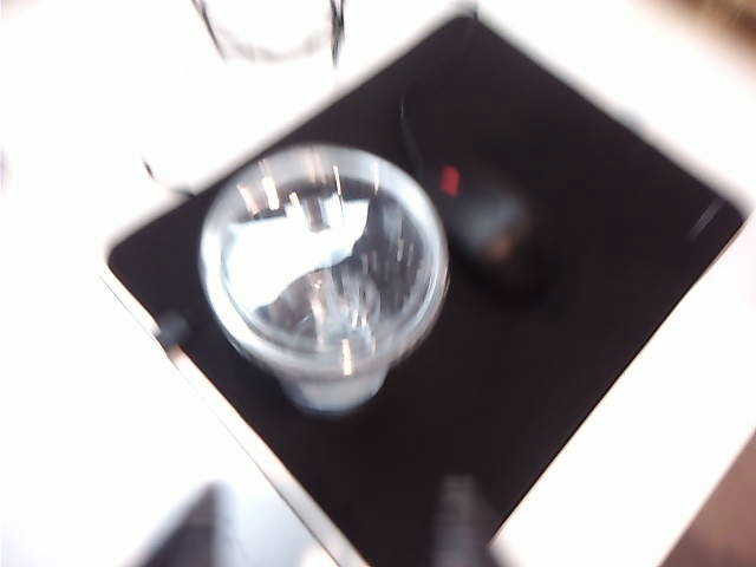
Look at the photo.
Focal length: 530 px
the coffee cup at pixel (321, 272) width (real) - 9.9 cm
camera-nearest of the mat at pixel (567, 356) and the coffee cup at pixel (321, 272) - the coffee cup
